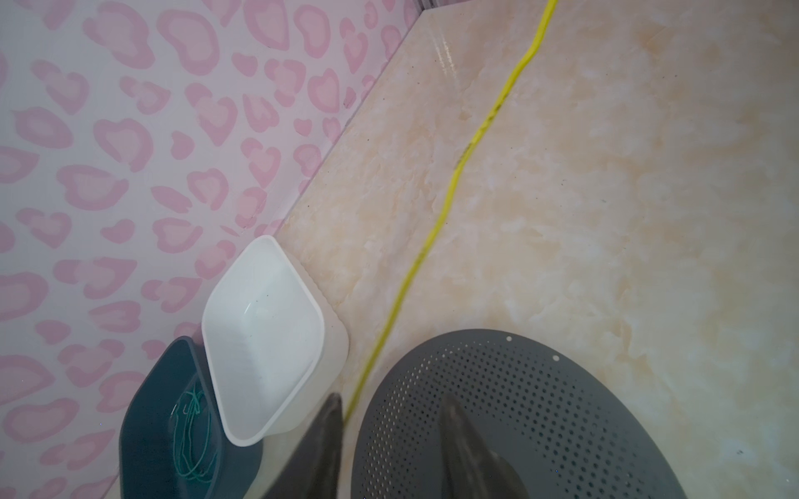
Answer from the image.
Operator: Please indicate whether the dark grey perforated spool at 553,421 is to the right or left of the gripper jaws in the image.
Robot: Right
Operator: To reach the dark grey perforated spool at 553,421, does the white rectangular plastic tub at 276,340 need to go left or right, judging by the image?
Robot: Right
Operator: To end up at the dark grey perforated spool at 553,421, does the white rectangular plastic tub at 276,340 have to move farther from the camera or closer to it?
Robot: Closer
